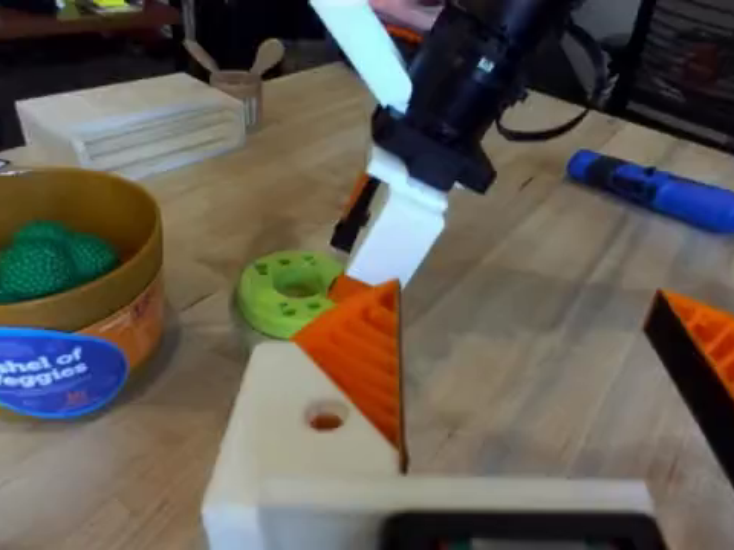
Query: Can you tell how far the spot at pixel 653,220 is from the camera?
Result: 60.8 cm
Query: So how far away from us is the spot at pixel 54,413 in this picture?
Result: 31.8 cm
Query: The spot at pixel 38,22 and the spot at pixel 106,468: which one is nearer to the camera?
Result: The spot at pixel 106,468
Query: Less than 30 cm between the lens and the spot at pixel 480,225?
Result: No
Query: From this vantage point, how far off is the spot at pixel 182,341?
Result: 39.4 cm
